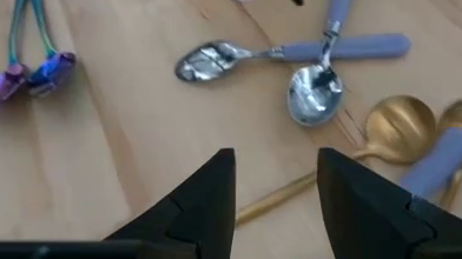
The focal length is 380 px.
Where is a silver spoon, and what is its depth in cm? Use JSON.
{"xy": [315, 88], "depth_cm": 24.1}
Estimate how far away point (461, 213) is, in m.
0.204
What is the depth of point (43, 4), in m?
0.369
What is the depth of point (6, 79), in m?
0.298
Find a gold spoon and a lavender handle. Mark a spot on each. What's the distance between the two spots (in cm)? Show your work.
Gold spoon: at (402, 125), depth ≈ 22.1 cm
Lavender handle: at (430, 172), depth ≈ 21.0 cm
Offset across the image ≈ 2.8 cm
Depth offset = 22.1 - 21.0 = 1.1 cm
Total distance = sqrt(offset across the image^2 + depth offset^2) = sqrt(2.8^2 + 1.1^2) = 3.0 cm
